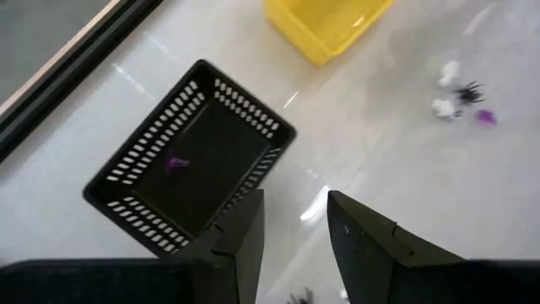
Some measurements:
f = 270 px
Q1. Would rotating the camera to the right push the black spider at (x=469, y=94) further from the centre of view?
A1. no

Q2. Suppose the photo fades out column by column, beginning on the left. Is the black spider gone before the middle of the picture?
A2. no

